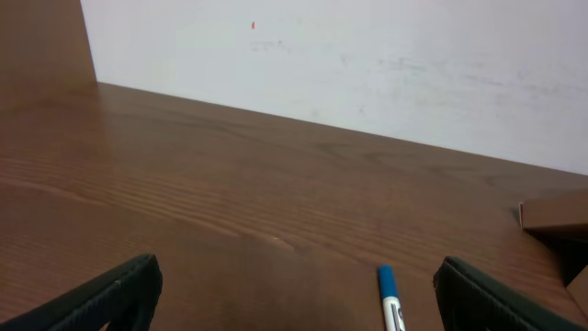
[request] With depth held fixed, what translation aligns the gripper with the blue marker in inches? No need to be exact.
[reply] Go 3 in right and 6 in down.
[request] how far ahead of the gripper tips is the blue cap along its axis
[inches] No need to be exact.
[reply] 5 in or so.
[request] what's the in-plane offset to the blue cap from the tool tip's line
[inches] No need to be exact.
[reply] Shift 3 in right and 6 in down.
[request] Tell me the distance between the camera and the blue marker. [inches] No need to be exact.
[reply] 10 in from the camera.
